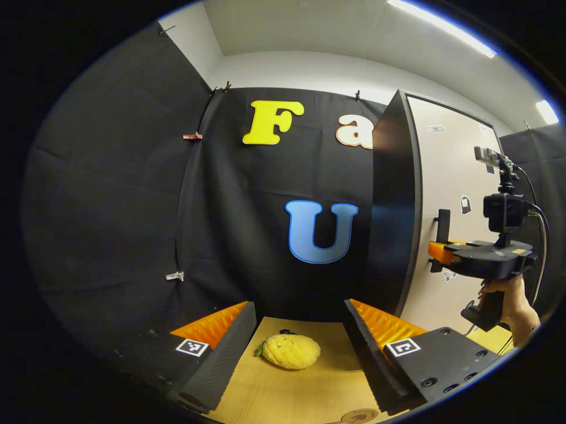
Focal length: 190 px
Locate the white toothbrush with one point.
not in the image
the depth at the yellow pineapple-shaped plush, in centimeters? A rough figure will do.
44
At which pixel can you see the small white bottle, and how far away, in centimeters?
not in the image
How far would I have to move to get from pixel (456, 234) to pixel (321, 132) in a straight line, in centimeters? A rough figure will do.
80
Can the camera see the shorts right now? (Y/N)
N
